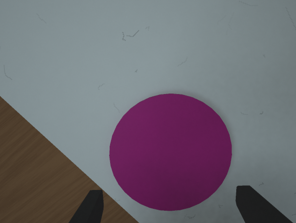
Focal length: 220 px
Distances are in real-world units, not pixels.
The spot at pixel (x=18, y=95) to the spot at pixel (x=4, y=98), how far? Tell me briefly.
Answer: It comes to 1.1 centimeters.
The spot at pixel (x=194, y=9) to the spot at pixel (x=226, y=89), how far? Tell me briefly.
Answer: It comes to 6.7 centimeters.
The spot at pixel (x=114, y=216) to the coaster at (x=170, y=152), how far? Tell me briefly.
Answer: It comes to 8.0 centimeters.
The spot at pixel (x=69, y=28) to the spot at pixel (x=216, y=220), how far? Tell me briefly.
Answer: It comes to 20.5 centimeters.
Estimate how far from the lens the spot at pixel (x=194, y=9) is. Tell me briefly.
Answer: It's about 16.8 centimeters away.
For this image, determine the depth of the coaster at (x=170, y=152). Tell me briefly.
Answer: Close to 18.5 centimeters.
